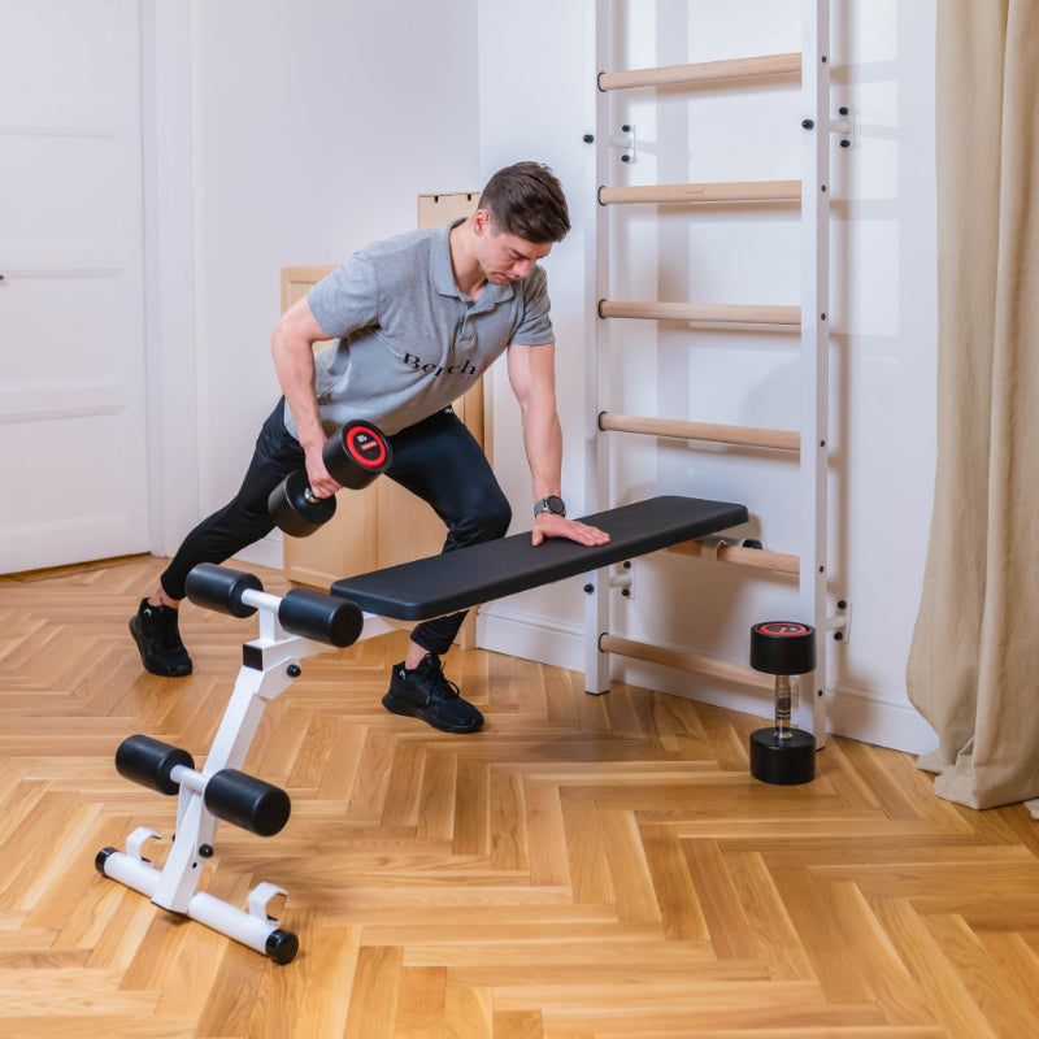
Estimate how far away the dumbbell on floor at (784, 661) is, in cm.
259.4
